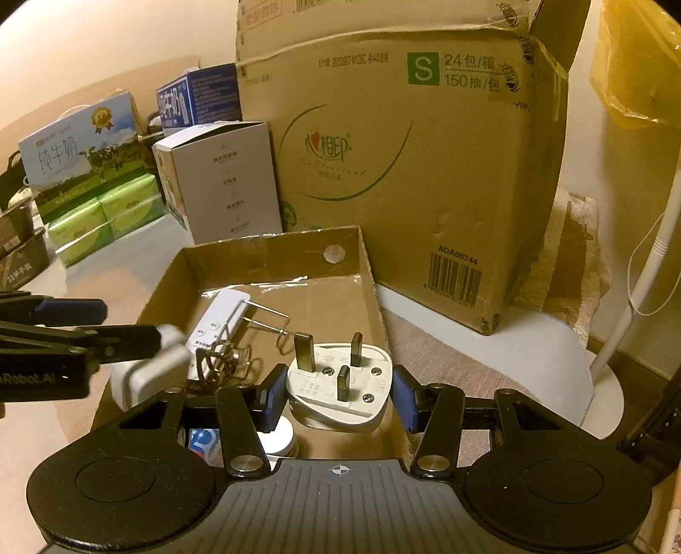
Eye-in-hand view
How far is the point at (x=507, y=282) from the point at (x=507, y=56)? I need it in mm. 190
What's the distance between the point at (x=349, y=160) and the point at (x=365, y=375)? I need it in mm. 242
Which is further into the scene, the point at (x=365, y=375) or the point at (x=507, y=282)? point at (x=507, y=282)
